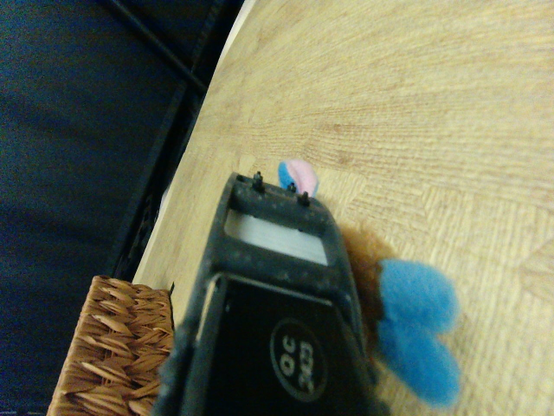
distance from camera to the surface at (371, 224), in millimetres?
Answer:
106 millimetres.
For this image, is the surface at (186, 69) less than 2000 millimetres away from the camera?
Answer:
Yes.
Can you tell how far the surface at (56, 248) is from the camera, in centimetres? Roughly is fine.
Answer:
62 centimetres.
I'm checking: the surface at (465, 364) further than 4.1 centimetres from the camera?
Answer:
Yes.
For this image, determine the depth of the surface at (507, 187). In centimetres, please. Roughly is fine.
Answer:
7 centimetres.
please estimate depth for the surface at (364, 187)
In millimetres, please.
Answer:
116 millimetres.
